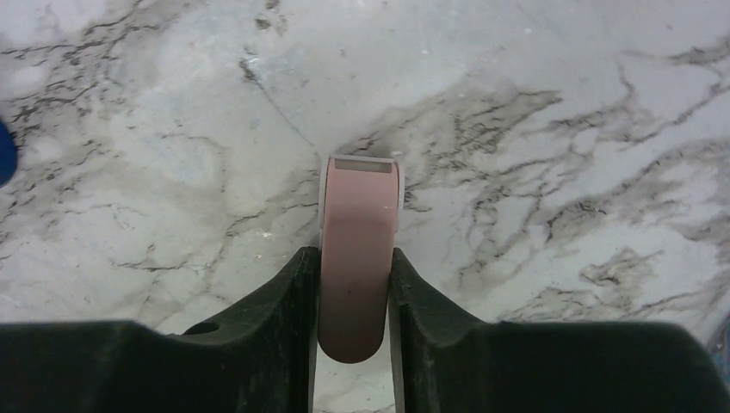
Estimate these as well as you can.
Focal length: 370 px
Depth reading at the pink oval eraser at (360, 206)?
11.8 cm
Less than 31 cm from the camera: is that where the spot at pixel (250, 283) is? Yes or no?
yes
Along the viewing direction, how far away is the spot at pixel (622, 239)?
15.9 cm
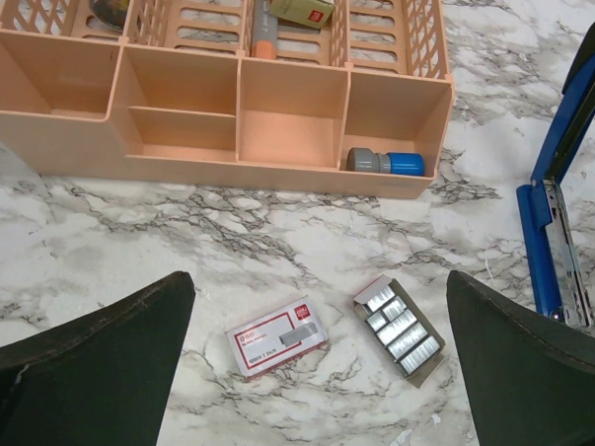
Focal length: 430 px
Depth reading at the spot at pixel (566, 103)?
33.5 cm
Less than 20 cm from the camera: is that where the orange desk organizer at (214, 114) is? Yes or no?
no
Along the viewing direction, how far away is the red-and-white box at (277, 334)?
31.8 cm
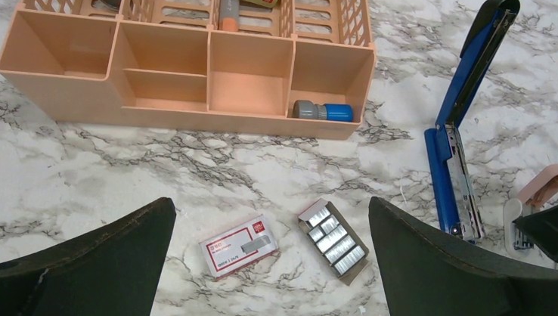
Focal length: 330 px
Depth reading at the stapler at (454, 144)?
37.6 cm
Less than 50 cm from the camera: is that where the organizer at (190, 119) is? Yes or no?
yes
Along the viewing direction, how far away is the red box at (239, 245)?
31.3 cm
